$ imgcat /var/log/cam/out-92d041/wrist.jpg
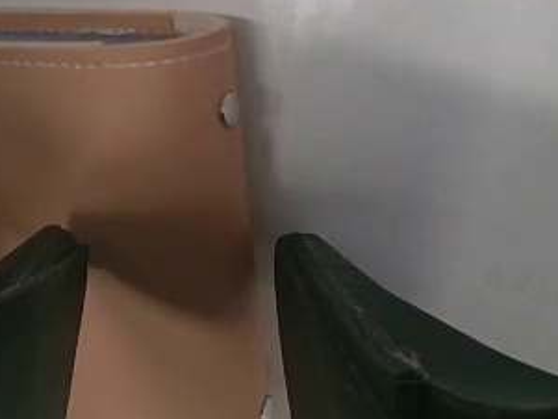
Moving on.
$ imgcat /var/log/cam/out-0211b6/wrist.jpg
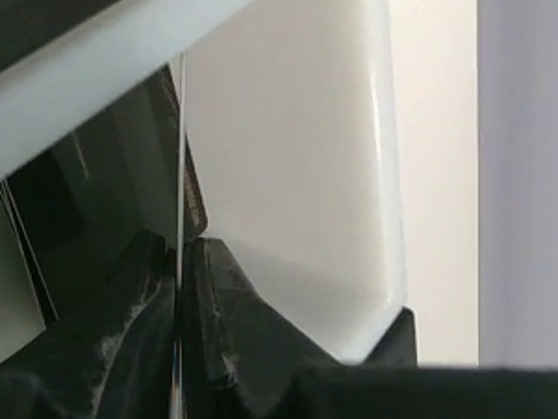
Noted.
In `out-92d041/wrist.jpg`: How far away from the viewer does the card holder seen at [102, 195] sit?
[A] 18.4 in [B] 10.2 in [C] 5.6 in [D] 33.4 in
C
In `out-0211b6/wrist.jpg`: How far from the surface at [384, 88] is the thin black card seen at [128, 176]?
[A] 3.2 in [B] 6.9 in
A
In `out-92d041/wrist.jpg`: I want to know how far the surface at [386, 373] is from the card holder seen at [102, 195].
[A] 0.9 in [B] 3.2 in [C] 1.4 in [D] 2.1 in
B
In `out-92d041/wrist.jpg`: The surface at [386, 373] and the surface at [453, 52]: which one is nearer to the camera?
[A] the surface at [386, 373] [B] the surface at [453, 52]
A
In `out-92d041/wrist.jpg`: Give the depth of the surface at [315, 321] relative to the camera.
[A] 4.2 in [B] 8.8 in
A
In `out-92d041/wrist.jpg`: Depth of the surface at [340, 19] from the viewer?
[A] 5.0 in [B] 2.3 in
A
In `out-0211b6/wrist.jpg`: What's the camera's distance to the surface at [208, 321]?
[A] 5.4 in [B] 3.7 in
B
